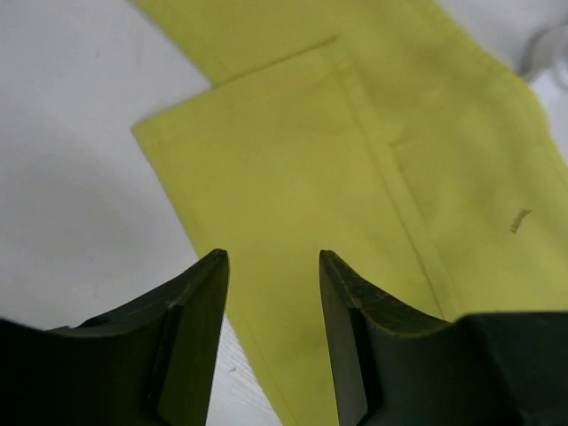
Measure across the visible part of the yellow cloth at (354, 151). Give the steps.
Physical size ≈ 30.7 cm
Edges: (190, 235), (510, 73)
Size in pixels = sqrt((510 - 190)^2 + (235 - 73)^2) = 359 px
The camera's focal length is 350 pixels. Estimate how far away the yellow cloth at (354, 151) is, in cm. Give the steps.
Depth = focal length * physical size / size in pixels = 350 * 30.7 / 359 = 29.9 cm
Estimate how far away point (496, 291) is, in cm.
34.5
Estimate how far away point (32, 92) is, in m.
0.26
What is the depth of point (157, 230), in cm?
28.8
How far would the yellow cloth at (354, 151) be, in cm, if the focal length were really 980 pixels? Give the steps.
Depth = focal length * physical size / size in pixels = 980 * 30.7 / 359 = 83.8 cm
